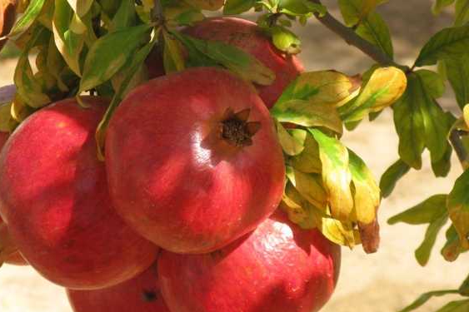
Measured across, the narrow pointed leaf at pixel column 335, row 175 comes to 1.3 cm.
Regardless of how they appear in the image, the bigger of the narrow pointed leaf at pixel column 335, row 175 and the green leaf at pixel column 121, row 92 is the green leaf.
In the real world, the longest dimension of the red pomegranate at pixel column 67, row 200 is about 8.9 cm.
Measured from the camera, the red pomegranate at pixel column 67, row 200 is 71.0 cm away.
